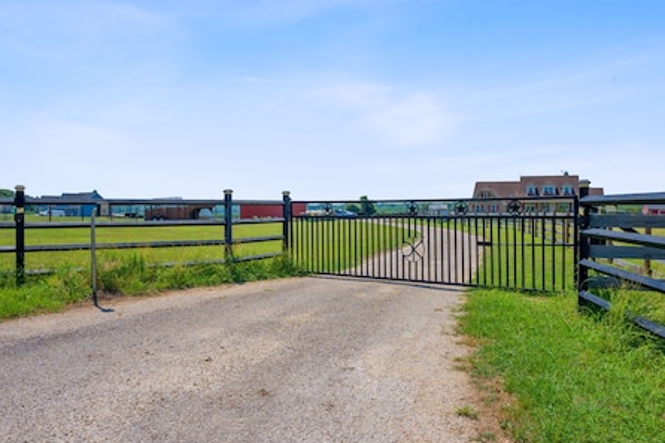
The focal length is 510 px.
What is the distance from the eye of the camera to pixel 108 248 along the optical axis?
381 inches

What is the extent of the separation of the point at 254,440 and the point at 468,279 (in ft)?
25.8

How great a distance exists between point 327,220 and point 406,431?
8.44m

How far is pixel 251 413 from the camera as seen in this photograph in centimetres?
387

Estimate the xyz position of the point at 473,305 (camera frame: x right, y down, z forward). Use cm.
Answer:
(212, 126, 763)

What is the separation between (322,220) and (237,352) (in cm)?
672

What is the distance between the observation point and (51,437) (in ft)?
11.5

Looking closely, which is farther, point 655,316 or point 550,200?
point 550,200

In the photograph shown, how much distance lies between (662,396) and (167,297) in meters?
7.13

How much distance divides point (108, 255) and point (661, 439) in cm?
868

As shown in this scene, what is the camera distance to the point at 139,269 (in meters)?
9.09

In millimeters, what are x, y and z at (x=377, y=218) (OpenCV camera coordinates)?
(1001, -60, 11145)

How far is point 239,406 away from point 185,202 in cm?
733

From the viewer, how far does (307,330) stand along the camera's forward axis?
252 inches

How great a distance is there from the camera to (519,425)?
11.5ft

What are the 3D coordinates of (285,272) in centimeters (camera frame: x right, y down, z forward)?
(-103, 112, 1133)

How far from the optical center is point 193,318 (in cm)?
704

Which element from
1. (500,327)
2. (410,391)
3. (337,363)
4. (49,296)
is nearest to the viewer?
(410,391)

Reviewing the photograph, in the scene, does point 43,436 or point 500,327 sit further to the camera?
point 500,327

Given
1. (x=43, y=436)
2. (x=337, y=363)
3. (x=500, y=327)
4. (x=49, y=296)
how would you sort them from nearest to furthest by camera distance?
(x=43, y=436)
(x=337, y=363)
(x=500, y=327)
(x=49, y=296)

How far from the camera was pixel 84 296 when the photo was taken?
8185 millimetres

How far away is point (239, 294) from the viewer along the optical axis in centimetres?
890
